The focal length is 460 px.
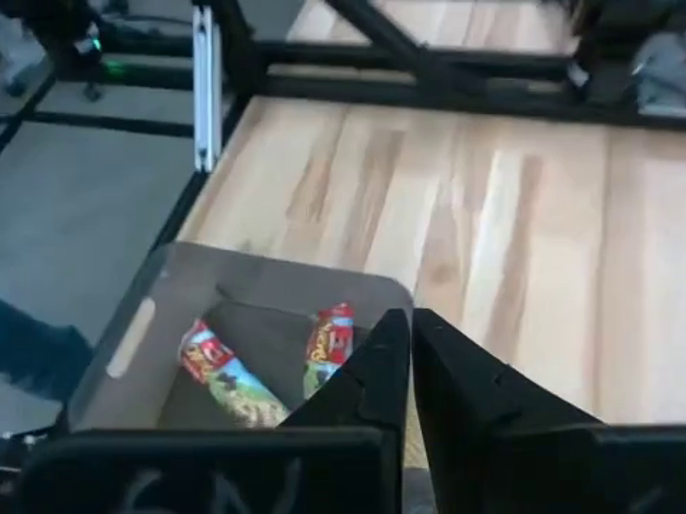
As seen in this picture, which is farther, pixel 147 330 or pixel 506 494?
pixel 147 330

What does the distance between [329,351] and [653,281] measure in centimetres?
25.0

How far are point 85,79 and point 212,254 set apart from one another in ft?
1.38

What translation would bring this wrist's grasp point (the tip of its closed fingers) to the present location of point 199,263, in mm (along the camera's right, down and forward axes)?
(-125, -13, 249)

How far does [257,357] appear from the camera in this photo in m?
0.37

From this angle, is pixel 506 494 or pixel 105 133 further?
pixel 105 133

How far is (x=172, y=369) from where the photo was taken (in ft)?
1.23

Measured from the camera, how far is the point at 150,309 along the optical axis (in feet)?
1.15

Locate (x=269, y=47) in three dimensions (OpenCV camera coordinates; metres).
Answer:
(-0.083, -0.239, 0.535)

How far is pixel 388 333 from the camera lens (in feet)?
0.29

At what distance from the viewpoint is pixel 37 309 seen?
1.49 m

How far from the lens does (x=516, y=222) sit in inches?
15.25

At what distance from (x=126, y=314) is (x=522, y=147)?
0.36 meters

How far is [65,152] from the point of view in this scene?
1853mm

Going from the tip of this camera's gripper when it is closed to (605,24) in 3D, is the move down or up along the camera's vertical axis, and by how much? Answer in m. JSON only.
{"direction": "up", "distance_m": 0.196}

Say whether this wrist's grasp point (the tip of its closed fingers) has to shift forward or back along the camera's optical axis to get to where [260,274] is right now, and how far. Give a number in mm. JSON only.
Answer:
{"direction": "forward", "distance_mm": 237}

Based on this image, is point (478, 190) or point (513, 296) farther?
point (478, 190)

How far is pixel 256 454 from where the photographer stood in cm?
3.5

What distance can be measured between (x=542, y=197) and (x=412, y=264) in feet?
0.42

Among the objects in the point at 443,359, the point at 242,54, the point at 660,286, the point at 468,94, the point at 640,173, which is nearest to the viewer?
the point at 443,359

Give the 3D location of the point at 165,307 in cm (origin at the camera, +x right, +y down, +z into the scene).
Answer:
(-13.5, 3.9, 36.6)

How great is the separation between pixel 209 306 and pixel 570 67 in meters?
0.39

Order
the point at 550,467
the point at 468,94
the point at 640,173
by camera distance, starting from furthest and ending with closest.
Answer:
1. the point at 468,94
2. the point at 640,173
3. the point at 550,467

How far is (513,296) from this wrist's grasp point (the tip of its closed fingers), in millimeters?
273

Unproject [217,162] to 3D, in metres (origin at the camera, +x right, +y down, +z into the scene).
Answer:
(-0.129, -0.099, 0.493)

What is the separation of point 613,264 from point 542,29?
292 millimetres

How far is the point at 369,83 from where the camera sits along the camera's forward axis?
0.48 metres
